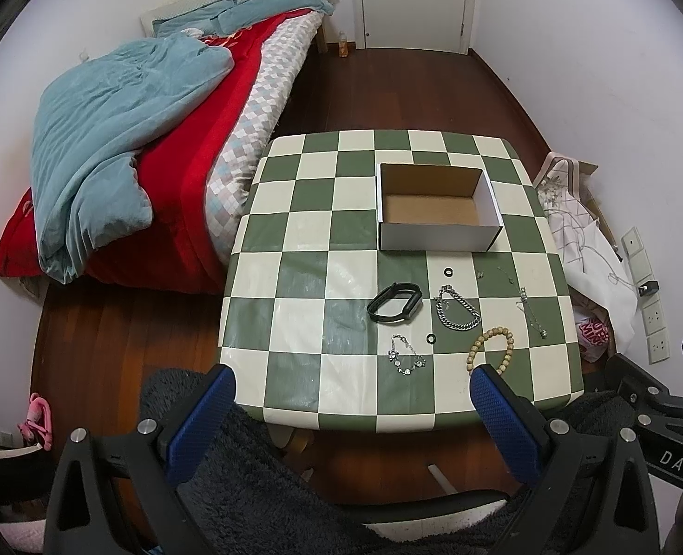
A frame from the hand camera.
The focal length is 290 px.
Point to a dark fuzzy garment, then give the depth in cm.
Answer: 265,502, 22.9 cm
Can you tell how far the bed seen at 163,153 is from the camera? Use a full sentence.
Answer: In camera coordinates, the bed seen at 163,153 has a depth of 54.7 cm.
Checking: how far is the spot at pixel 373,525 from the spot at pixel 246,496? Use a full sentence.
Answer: A straight line from the spot at pixel 373,525 to the spot at pixel 246,496 would be 18.9 cm long.
